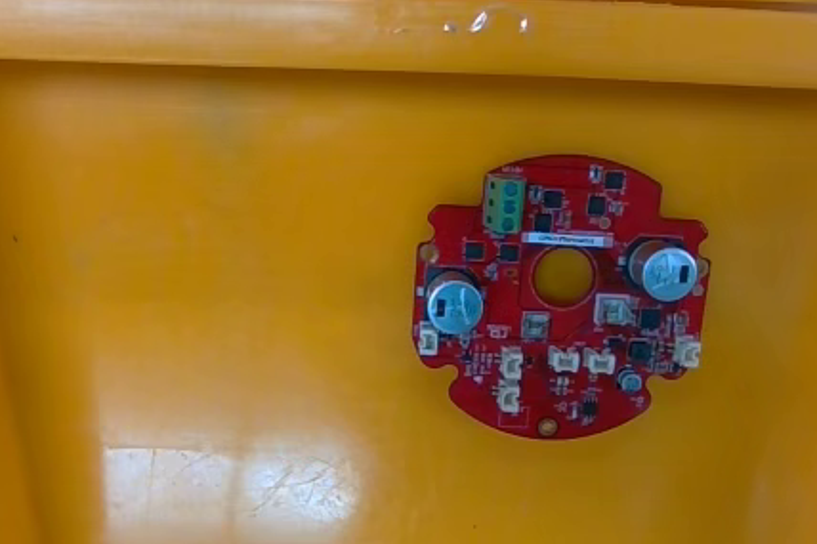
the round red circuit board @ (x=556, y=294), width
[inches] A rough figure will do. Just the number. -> 4
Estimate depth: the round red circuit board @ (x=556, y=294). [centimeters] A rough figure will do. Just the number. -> 23
